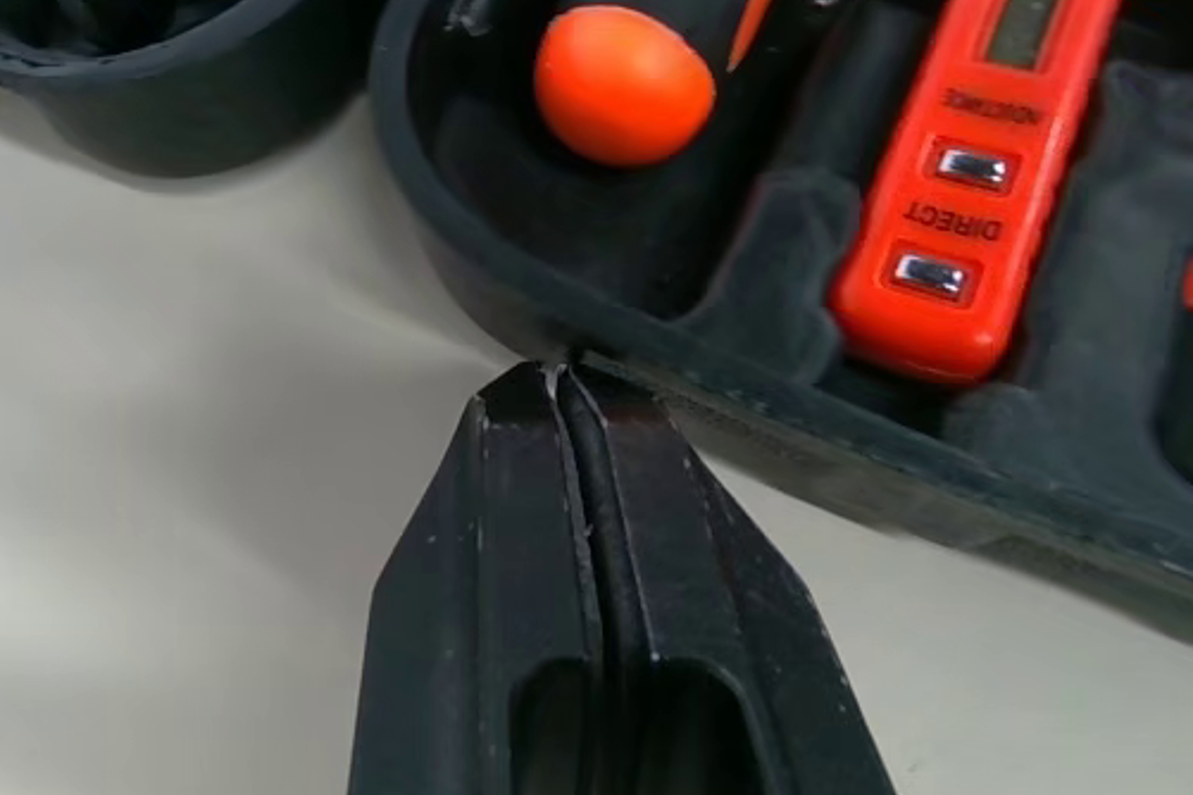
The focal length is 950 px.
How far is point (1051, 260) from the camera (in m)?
0.094
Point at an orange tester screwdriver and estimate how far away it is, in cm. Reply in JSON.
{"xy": [989, 82], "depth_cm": 10.3}
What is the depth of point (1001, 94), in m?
0.102
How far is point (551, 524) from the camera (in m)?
0.069
